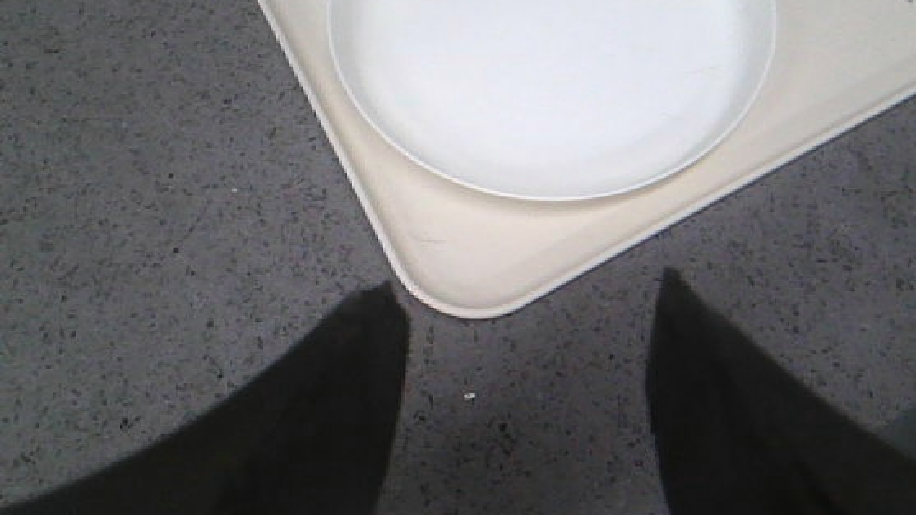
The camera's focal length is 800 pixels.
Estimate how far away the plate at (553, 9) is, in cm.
33.2
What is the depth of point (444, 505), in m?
0.266
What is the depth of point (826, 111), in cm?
33.4
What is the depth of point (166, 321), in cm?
29.4
